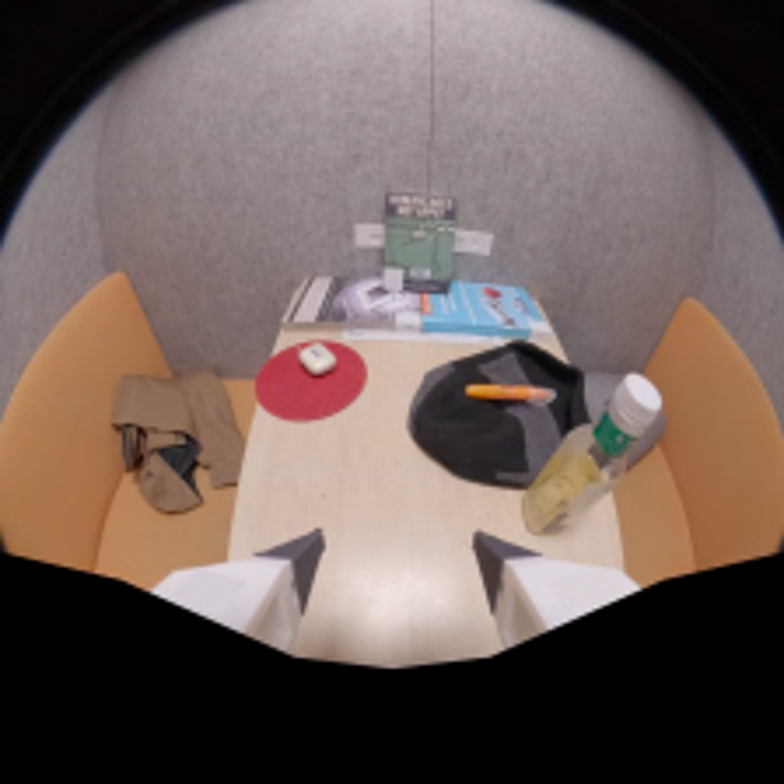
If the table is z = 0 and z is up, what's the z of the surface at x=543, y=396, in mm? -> 42 mm
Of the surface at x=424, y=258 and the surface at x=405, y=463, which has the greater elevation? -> the surface at x=424, y=258
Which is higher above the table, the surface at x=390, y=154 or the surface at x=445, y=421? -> the surface at x=390, y=154
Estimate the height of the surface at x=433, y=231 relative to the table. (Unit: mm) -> 152 mm
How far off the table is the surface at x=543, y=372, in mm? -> 35 mm
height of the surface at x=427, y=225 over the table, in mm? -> 164 mm
